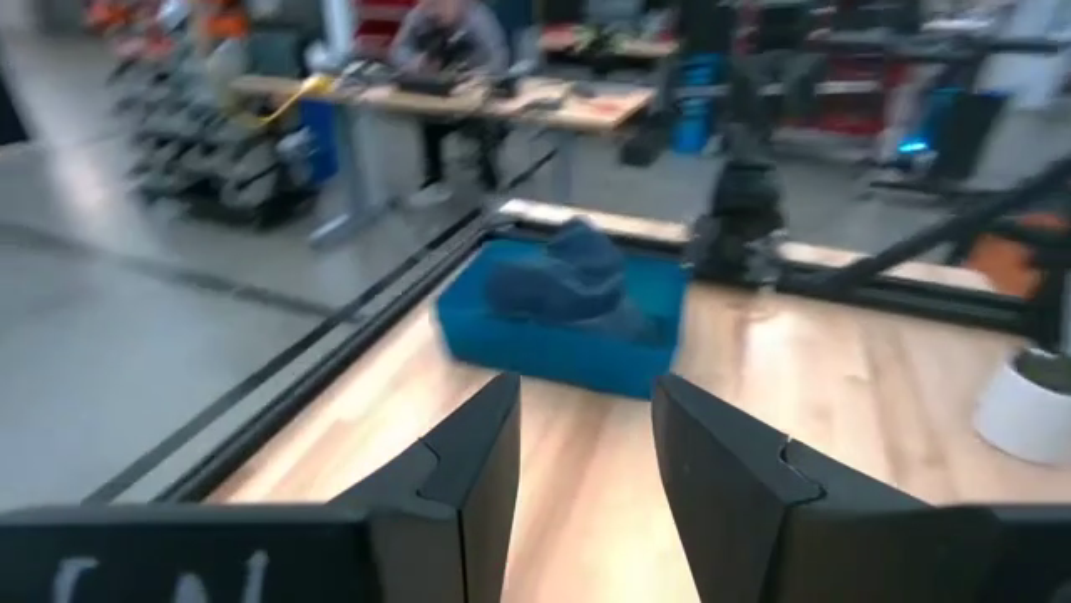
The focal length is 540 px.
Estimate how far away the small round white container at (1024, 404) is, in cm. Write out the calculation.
Physical size: about 9.3 cm
Edge pixels: (1022, 352), (1022, 458)
Size in pixels = 458 - 352 = 106 px
Depth = focal length * physical size / size in pixels = 540 * 9.3 / 106 = 47.4 cm
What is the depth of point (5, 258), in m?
2.613
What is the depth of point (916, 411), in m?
0.528
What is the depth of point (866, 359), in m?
0.603
